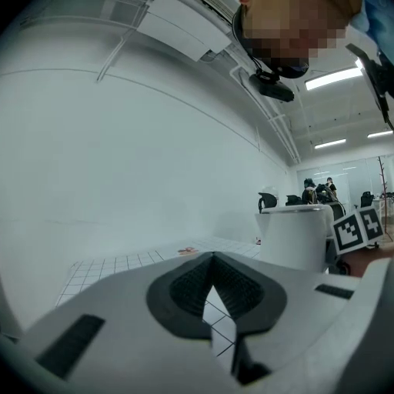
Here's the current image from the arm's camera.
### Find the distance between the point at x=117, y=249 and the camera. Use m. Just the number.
0.594

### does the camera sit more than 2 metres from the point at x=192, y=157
No

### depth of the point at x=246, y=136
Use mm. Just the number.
1691

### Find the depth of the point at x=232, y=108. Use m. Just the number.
1.523

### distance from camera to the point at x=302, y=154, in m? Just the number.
3.478

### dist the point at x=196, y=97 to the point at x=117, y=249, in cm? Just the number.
158.5

